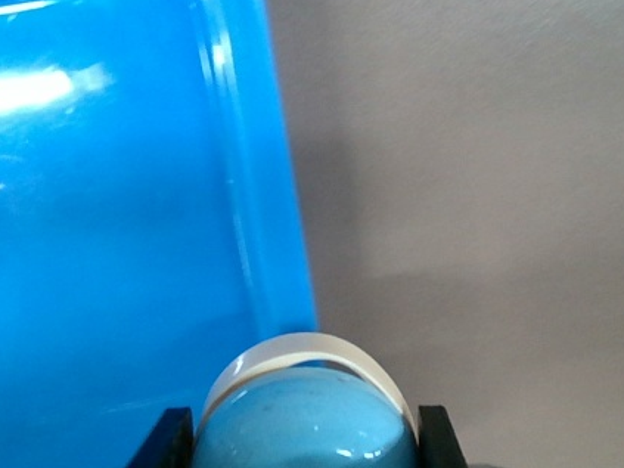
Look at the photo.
What depth does the camera see pixel (52, 158) at? Reply in plain English. In this image, the depth of pixel (52, 158) is roughly 19.8cm.
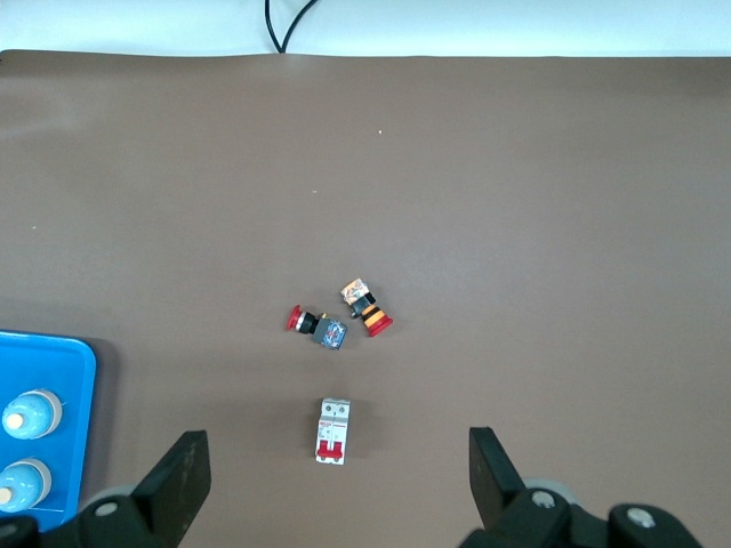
What depth does the camera see pixel (649, 283) at? Reply in plain English. In this image, the depth of pixel (649, 283) is roughly 62.2cm.
